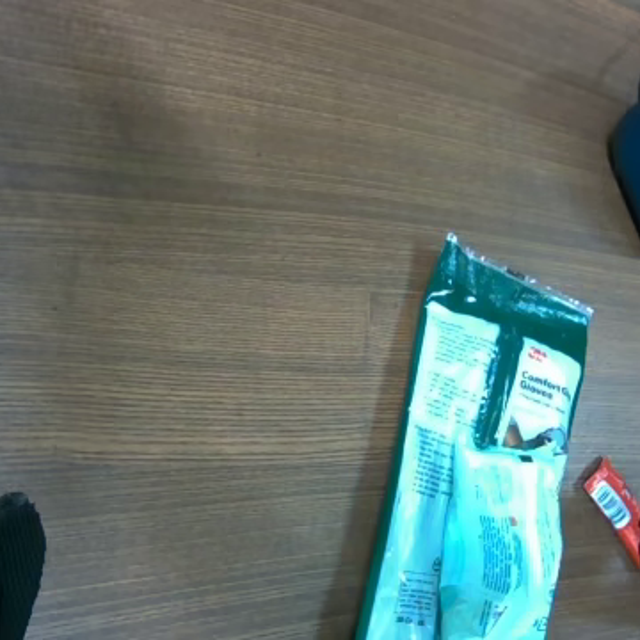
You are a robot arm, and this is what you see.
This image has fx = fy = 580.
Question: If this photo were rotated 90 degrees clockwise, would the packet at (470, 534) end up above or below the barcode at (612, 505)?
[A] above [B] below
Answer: [A] above

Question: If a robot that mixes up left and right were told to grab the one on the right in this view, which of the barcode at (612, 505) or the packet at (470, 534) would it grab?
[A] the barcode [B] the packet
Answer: [B] the packet

